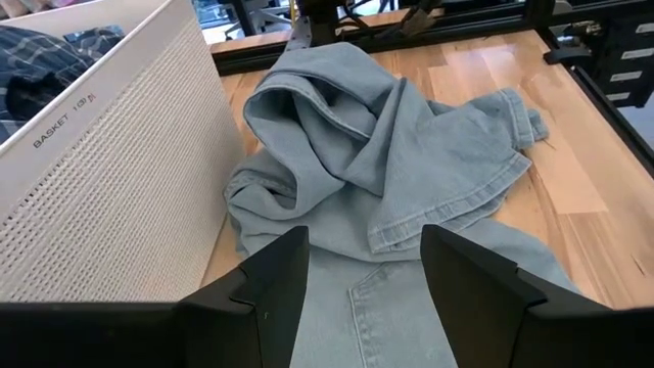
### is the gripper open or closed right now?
it's open.

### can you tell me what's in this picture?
a gripper's two black fingers reach toward a crumpled blue-grey denim garment on a wooden table, with a white basket of clothes on the left.

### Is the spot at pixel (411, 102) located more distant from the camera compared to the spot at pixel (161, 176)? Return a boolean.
True

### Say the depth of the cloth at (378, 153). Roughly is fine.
13in.

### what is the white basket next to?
it's next to the crumpled blue-grey denim garment.

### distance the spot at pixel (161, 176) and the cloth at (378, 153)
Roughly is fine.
8in.

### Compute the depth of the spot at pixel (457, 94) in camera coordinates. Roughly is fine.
20in.

